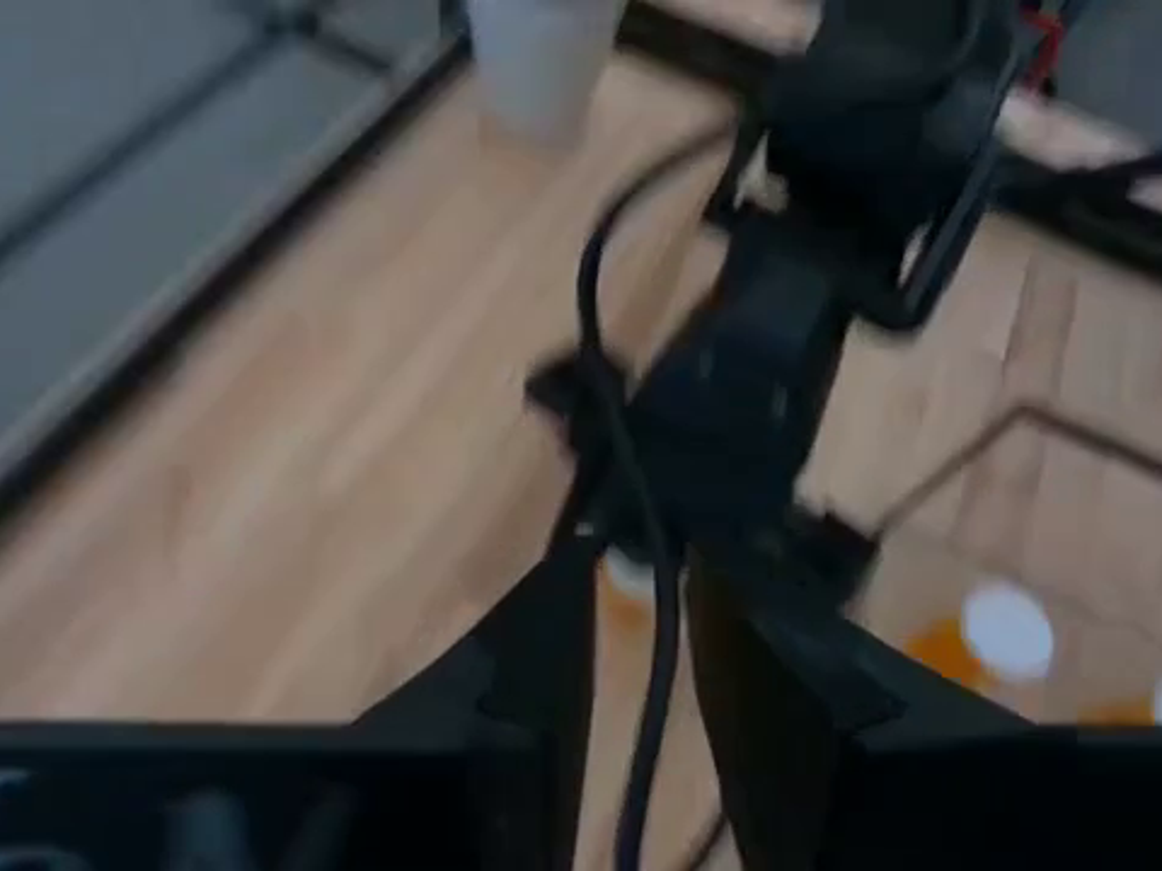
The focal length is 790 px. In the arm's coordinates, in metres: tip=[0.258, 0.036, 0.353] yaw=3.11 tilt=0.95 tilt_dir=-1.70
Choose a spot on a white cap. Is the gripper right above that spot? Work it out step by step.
White cap: at (1005, 630)
Spot straight below the gripper: (509, 864)
Offset right in the picture ≈ 0.234 m
Offset up in the picture ≈ 0.094 m
Picture right, in the arm's axes = (cos(yaw), sin(yaw)) = (cos(3.11), sin(3.11)) = (-1.000, 0.032)
Picture up, in the arm's axes = (-sin(yaw), cos(yaw)) = (-0.032, -1.000)
Move = offset right × picture right + offset up × picture up = 0.234 × (-1.000, 0.032) + 0.094 × (-0.032, -1.000) = (-0.237, -0.087) m
New position = tip + move = (0.258, 0.036) + (-0.237, -0.087) = (0.021, -0.051) m
Length of the move = √((-0.237)² + (-0.087)²) = 0.252 m
Lined up (within 0.02 m)? 0.252 ≥ 0.02, so no
